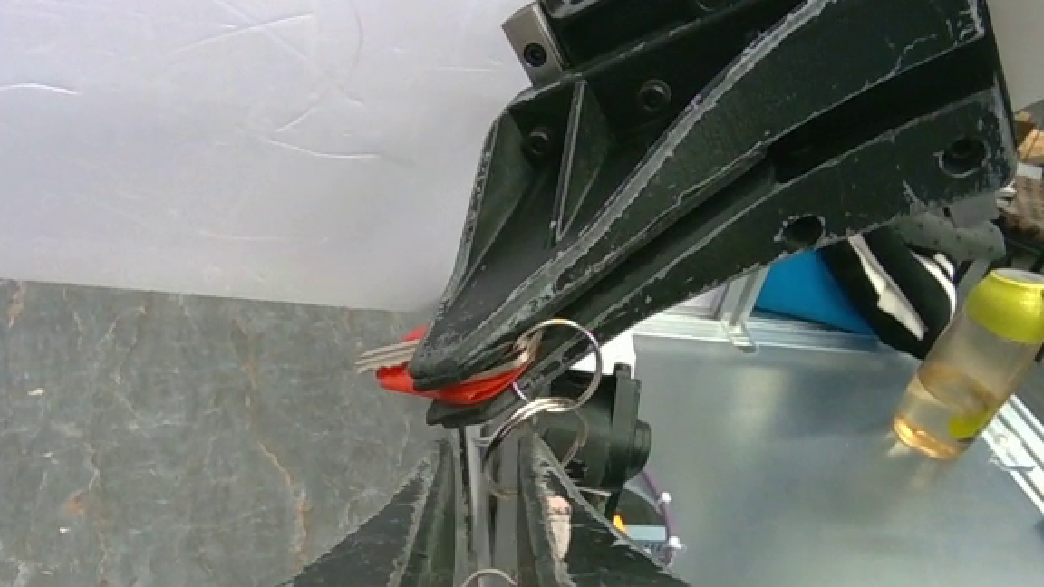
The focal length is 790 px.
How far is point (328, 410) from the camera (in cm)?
63.2
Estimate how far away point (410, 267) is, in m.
0.774
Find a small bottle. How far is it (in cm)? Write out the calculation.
Position in the image: (1012, 312)
Edge pixels: (945, 330), (1009, 394)
Span in the image = √((1009 − 945)² + (394 − 330)²) = 91 px
Actual span ≈ 7.6 cm
Depth = focal length × actual span / span in the image = 790 × 7.6 / 91 = 66.0 cm
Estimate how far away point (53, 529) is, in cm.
50.2
